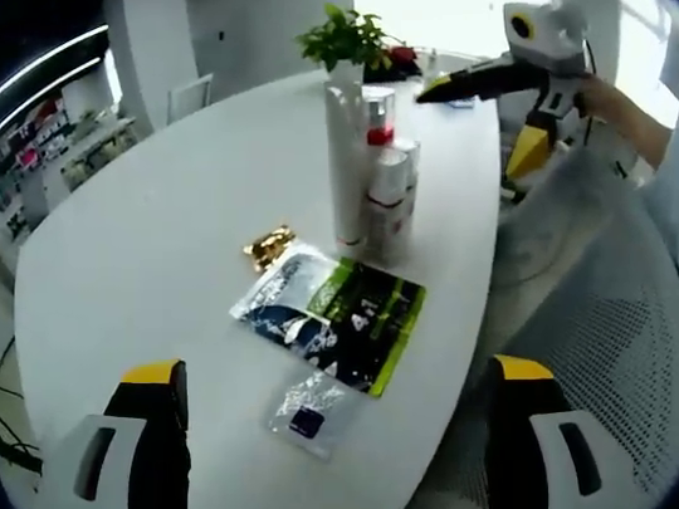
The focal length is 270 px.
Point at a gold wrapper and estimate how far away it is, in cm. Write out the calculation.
Pixel: (267, 248)
Edge pixels: (253, 259), (293, 232)
Apparent size = √((293 - 253)² + (259 - 232)²) = 48 px
Physical size ≈ 5.8 cm
Depth = focal length × physical size / apparent size = 270 × 5.8 / 48 = 32.6 cm
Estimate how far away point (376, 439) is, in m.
0.160
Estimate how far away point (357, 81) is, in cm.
91.5
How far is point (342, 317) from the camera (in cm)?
23.6
